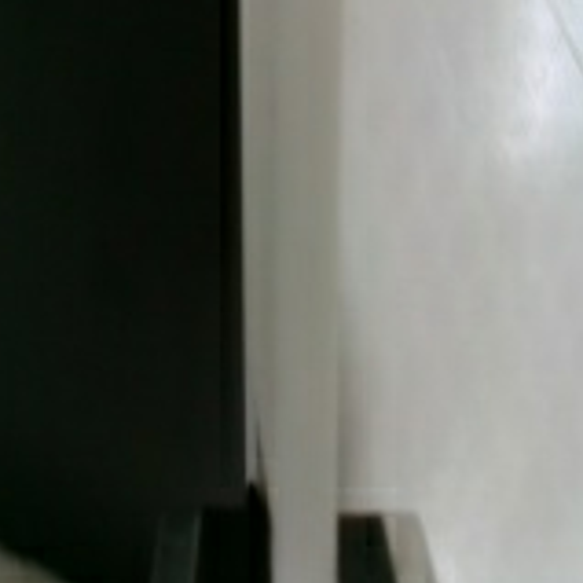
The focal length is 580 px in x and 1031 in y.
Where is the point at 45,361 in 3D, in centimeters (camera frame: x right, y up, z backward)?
(-7.1, -1.1, -16.3)

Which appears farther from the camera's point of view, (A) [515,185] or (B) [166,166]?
(A) [515,185]

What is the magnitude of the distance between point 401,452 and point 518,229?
53 millimetres

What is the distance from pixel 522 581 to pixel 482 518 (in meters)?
0.021

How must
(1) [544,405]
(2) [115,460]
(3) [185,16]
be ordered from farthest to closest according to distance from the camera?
(1) [544,405] → (2) [115,460] → (3) [185,16]

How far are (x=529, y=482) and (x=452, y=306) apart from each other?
0.045 metres

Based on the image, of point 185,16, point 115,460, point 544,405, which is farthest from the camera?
point 544,405

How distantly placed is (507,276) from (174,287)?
0.338 ft

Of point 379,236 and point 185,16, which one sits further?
point 379,236

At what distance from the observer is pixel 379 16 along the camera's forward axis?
16.7 centimetres

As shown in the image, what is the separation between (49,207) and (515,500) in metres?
0.156

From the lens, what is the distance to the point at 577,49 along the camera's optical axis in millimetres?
176

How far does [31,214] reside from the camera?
6.13 inches

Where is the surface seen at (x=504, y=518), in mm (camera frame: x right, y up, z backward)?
(70, -42, -200)

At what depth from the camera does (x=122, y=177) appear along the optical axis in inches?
6.13

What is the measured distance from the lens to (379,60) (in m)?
0.169

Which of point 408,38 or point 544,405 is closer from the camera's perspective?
point 408,38

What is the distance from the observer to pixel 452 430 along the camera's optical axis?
0.192 m

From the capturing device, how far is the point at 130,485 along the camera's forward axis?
0.171 metres

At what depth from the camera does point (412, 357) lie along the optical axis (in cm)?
18.6

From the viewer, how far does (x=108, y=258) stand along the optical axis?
0.160 m

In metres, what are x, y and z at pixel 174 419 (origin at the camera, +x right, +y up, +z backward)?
(-0.034, -0.021, -0.169)

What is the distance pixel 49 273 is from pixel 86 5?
43 millimetres
